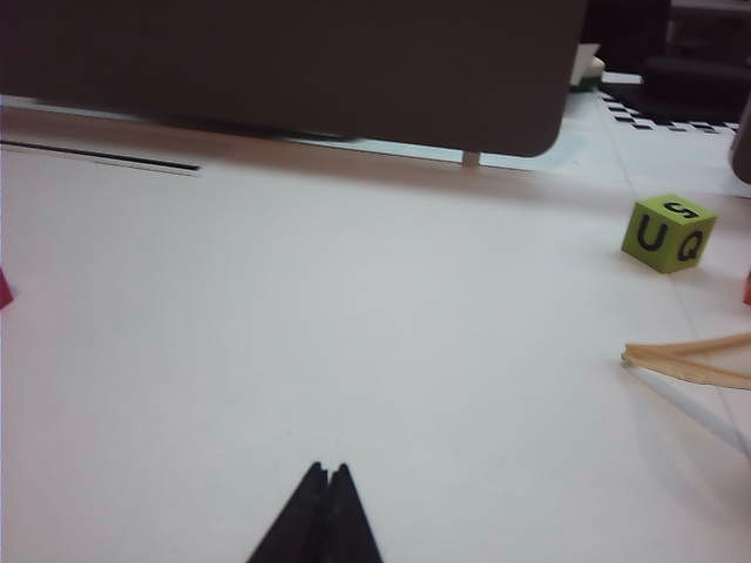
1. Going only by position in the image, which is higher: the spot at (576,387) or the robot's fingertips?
The spot at (576,387)
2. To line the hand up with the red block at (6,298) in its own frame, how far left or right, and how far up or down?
11.1 inches to the left, 5.6 inches down
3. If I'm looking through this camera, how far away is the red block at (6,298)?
About 16.0 inches
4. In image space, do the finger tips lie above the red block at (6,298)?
No
